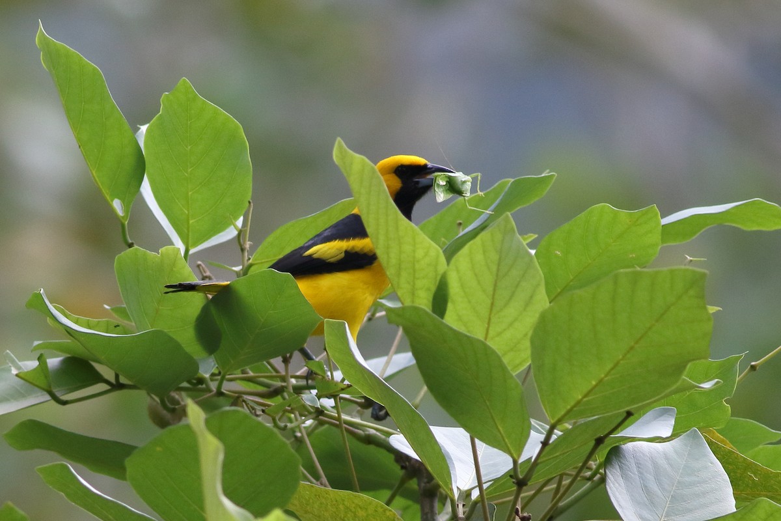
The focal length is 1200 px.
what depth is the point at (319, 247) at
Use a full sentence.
The point at (319, 247) appears at a camera distance of 883 mm.
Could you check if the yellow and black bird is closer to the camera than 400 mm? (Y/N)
N
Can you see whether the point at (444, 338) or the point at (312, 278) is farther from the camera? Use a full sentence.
Comparing the point at (312, 278) and the point at (444, 338), the more distant object is the point at (312, 278).
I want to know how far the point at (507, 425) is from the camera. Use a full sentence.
From where the picture was taken, the point at (507, 425) is about 527 mm away.
